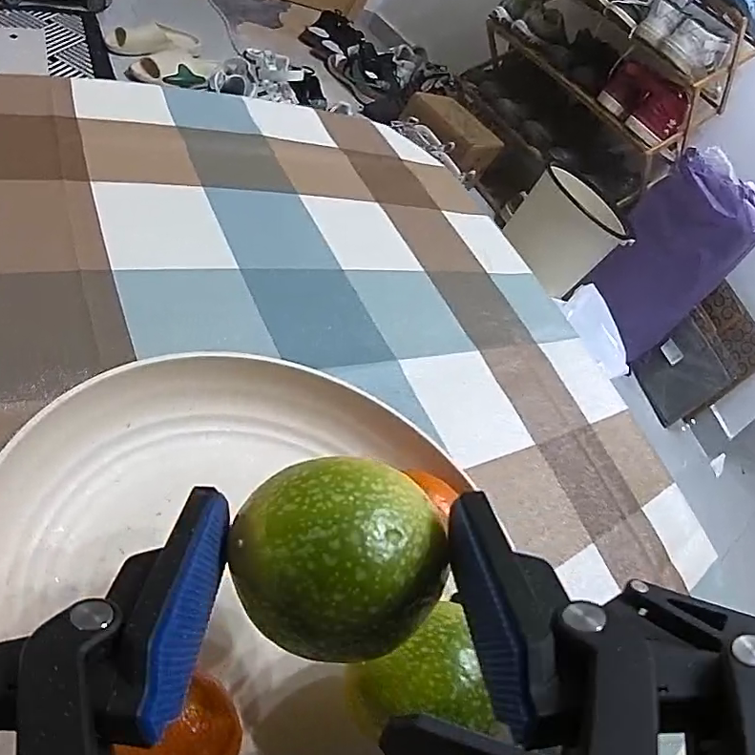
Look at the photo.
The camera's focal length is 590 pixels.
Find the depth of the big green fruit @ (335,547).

10.4 centimeters

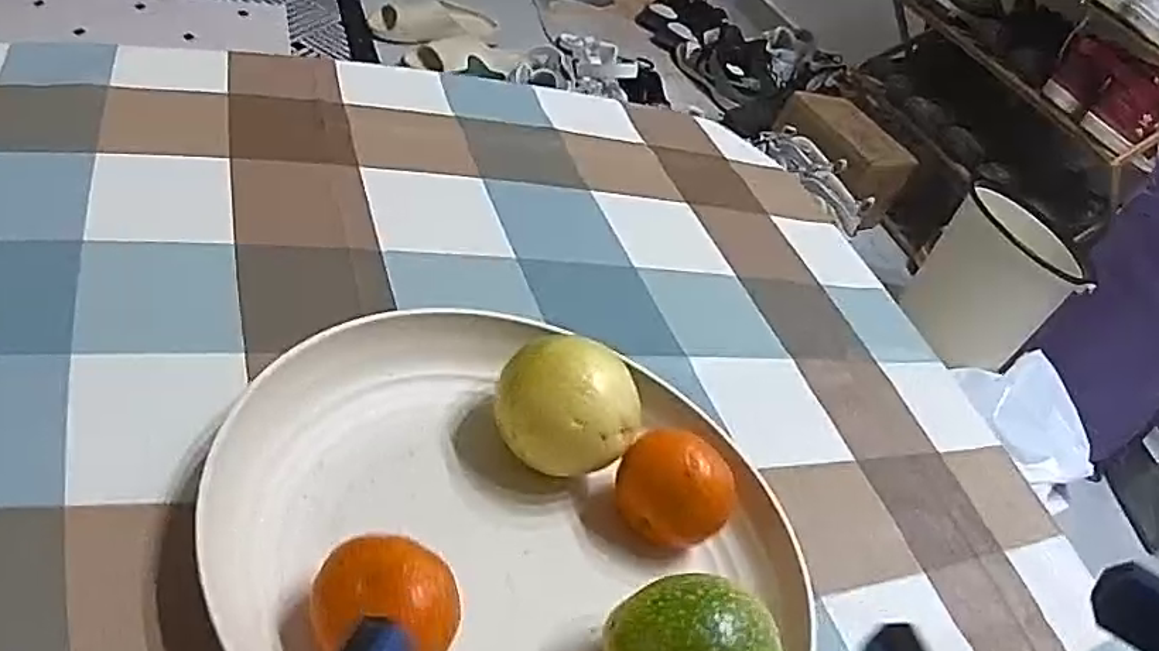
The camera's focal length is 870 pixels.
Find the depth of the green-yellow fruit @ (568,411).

27.8 centimeters

